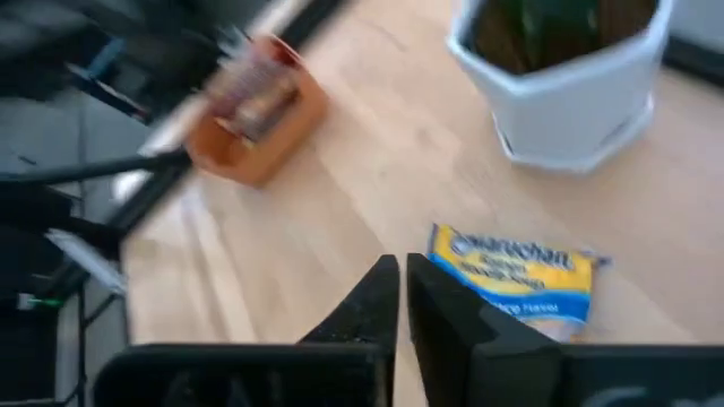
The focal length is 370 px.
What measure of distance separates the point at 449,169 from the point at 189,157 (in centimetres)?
48.5

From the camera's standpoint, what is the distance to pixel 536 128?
0.900 ft

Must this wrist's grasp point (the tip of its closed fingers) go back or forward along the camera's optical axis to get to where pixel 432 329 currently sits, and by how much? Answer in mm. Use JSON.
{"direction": "back", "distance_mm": 33}

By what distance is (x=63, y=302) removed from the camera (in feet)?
2.447

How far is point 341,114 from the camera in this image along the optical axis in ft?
1.677

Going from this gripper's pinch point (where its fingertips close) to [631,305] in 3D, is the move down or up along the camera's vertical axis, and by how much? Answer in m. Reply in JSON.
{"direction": "down", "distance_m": 0.057}

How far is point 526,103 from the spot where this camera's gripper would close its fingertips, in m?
0.184

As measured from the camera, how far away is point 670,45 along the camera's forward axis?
1.008ft

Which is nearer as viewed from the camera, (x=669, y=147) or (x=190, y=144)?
(x=669, y=147)

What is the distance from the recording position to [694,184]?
0.279 m

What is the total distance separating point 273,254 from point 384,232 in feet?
0.541

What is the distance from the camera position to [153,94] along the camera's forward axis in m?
2.590

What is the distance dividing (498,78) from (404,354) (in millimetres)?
255

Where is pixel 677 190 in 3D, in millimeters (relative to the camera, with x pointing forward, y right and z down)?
(283, 246, -12)

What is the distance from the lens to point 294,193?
19.83 inches

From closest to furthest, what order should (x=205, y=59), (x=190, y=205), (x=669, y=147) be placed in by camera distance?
(x=669, y=147)
(x=205, y=59)
(x=190, y=205)

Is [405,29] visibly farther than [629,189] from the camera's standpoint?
Yes

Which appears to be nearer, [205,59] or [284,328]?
[284,328]

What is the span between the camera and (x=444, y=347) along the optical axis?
70 millimetres

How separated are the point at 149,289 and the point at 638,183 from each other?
26.50 inches

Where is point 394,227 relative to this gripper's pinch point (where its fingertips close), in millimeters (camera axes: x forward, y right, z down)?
(294, 24, 6)

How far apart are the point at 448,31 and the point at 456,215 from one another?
0.824 ft

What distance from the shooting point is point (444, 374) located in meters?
0.070

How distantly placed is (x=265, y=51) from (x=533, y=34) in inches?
13.69

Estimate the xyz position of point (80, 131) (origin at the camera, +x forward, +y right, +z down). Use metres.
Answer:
(3.559, -2.776, -0.728)

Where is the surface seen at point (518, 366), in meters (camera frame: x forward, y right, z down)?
(0.043, 0.018, 0.019)

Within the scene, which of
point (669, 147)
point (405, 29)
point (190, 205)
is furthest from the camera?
point (190, 205)
